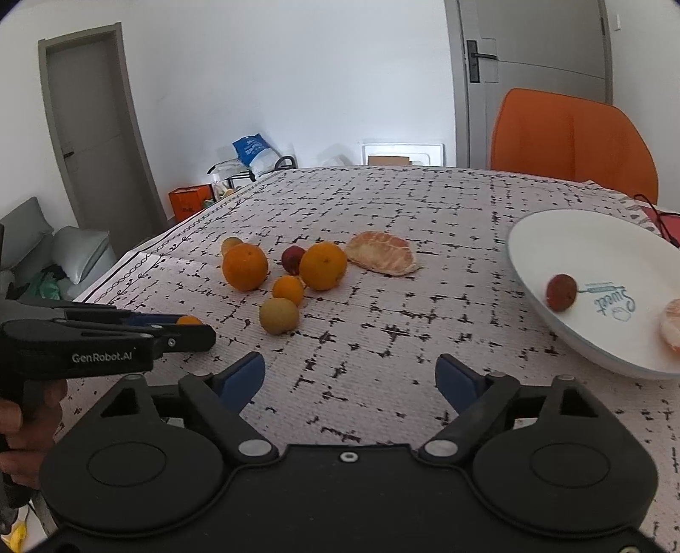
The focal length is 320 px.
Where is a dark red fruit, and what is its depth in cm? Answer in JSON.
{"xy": [563, 289], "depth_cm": 18.3}
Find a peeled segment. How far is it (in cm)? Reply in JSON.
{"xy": [381, 252], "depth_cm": 27.3}
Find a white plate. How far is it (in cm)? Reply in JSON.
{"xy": [605, 309], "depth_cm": 18.3}
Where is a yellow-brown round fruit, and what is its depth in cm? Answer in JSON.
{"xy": [279, 315], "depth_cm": 21.2}
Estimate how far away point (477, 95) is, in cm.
133.2
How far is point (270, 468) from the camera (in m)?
0.051
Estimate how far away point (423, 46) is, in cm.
128.1
